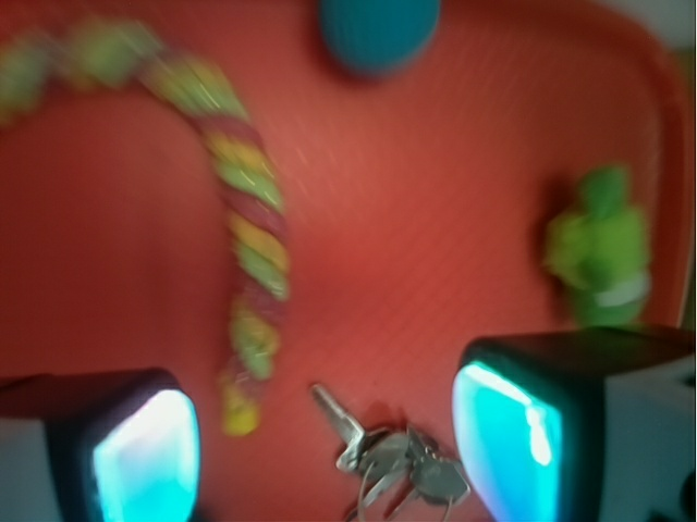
<question>Is it the case that the spot at pixel <145, 169> is closer to the camera than the spot at pixel <592, 302>? True or false?</question>
<answer>true</answer>
<question>how far between the spot at pixel <407, 152> and the spot at pixel <145, 169></question>
<answer>Going straight from the spot at pixel <407, 152> to the spot at pixel <145, 169> covers 9.0 centimeters.</answer>
<question>distance from camera to the spot at pixel <100, 248>?</question>
<answer>The distance from the camera to the spot at pixel <100, 248> is 11.3 centimeters.</answer>
<question>Guess how far the spot at pixel <352, 62> is from the lens.</question>
<answer>The depth of the spot at pixel <352, 62> is 11.5 centimeters.</answer>
<question>If I'm looking through this camera, how far away is the spot at pixel <407, 152>?</question>
<answer>From the look of it, the spot at pixel <407, 152> is 13.1 centimeters from the camera.</answer>
<question>What's the as-the-crow-flies distance from the spot at pixel <100, 248> to the spot at pixel <76, 331>?</question>
<answer>The distance of the spot at pixel <100, 248> from the spot at pixel <76, 331> is about 3.0 centimeters.</answer>
<question>Tell me the distance from the viewpoint to the spot at pixel <76, 331>.</question>
<answer>From the look of it, the spot at pixel <76, 331> is 11.7 centimeters from the camera.</answer>
<question>depth from camera for the spot at pixel <80, 109></question>
<answer>The depth at the spot at pixel <80, 109> is 10.3 centimeters.</answer>
